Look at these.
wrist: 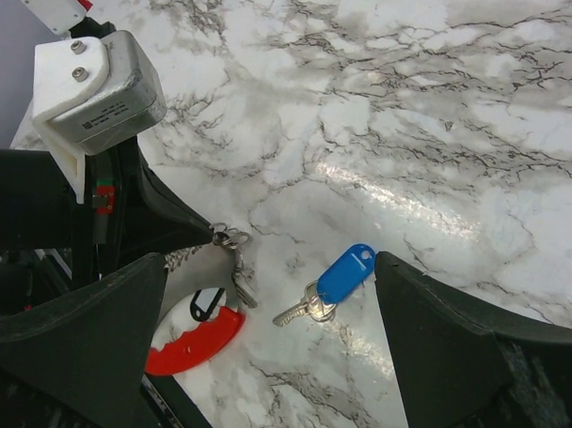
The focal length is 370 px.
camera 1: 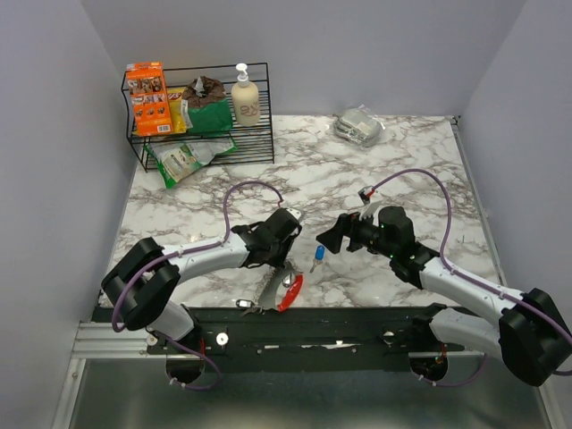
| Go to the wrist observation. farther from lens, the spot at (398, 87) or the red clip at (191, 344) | The red clip at (191, 344). |
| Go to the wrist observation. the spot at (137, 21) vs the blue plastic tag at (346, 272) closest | The blue plastic tag at (346, 272). |
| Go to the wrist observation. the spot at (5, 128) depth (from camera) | 23.6 inches. |
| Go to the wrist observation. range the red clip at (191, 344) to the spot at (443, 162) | 9.3 inches. |
